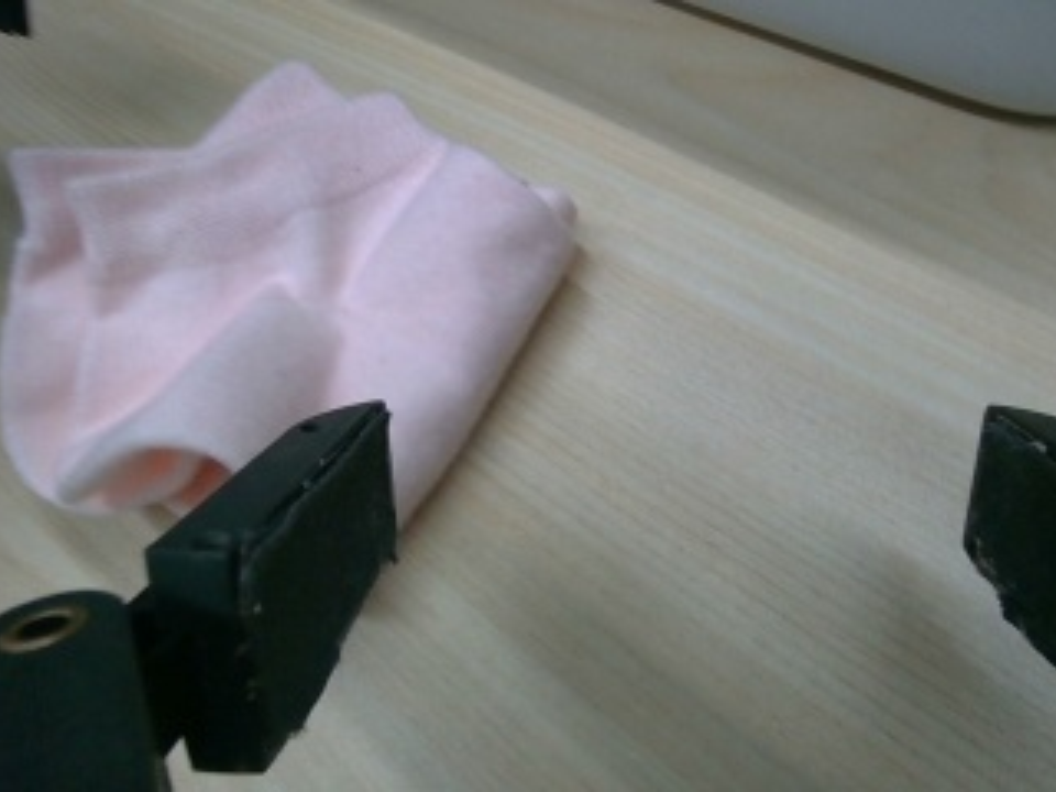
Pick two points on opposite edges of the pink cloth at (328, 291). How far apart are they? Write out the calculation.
Real size ≈ 10.7 cm
Edges: (10, 281), (544, 298)
Apparent size = √((544 − 10)² + (298 − 281)²) = 534 px
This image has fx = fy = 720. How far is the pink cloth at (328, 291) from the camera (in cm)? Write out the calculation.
Distance from the camera = focal length × real size / apparent size = 720 × 10.7 / 534 = 14.4 cm
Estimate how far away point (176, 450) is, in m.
0.118
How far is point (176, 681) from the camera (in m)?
0.060
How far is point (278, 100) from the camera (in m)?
0.158
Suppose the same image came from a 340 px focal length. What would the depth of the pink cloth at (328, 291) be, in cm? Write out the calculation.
Distance from the camera = focal length × real size / apparent size = 340 × 10.7 / 534 = 6.8 cm
